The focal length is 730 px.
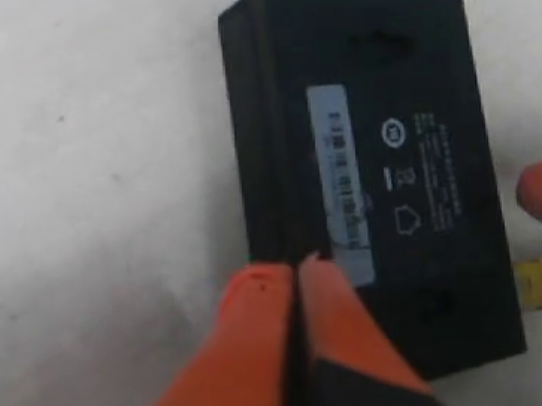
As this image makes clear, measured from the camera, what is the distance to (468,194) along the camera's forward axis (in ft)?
0.525

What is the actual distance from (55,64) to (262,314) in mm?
77

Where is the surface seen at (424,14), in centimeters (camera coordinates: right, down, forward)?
(3.4, -4.2, 15.9)

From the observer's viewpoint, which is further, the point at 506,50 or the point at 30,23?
the point at 506,50

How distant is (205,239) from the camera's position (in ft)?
0.522

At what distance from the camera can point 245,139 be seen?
15.6 centimetres

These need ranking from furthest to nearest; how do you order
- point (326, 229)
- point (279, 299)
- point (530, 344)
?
point (530, 344)
point (326, 229)
point (279, 299)

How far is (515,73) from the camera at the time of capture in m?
0.204

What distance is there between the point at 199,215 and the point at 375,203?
0.038 metres

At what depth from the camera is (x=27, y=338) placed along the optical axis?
142 mm

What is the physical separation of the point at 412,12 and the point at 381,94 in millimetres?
22

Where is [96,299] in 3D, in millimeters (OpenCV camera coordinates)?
(-34, 18, 148)

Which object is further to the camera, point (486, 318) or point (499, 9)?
point (499, 9)

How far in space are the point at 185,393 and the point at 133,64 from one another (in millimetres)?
91

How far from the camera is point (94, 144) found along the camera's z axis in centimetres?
15.0

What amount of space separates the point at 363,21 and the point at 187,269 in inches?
2.51

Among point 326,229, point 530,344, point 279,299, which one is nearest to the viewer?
point 279,299

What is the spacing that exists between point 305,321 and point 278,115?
0.057 meters

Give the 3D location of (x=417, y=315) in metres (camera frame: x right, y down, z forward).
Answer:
(0.030, 0.023, 0.152)

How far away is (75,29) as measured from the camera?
14.9 centimetres

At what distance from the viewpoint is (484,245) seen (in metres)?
0.161

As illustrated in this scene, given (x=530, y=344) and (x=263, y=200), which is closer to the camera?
(x=263, y=200)

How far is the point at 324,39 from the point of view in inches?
5.78
